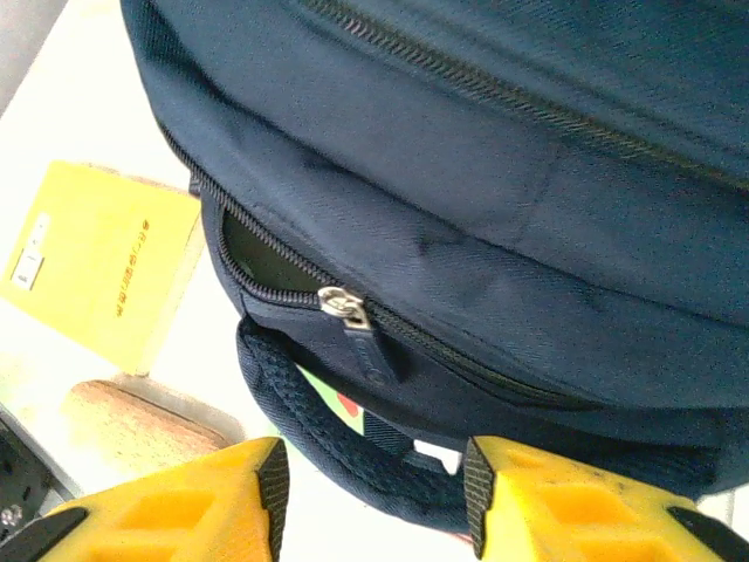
(1) If the camera focused exactly on the yellow-orange book at (100,264), would the padded carry handle at (304,410) be blurred because it lies behind the focus or in front of the focus?
Solution: in front of the focus
(2) If the robot turned its wrist camera as little as possible so that the yellow-orange book at (100,264) just slipped out of view, would it turn left or right?
Solution: right
(3) Suppose one were moved onto the camera's line of sight to the other, both keeping their distances. Which of the padded carry handle at (304,410) or the yellow-orange book at (100,264) would do the blocking?
Solution: the padded carry handle
(4) Which of the two gets the larger horizontal pixel coordinate, the yellow-orange book at (100,264) or the padded carry handle at (304,410)?
Solution: the padded carry handle
(5) If this picture were projected onto a translucent screen, which side would the tan case at (129,427) be on for someone watching from behind it: left or right?
Solution: right
(6) Viewed upside down, would the padded carry handle at (304,410) look higher in the photo than the yellow-orange book at (100,264)?
Solution: yes
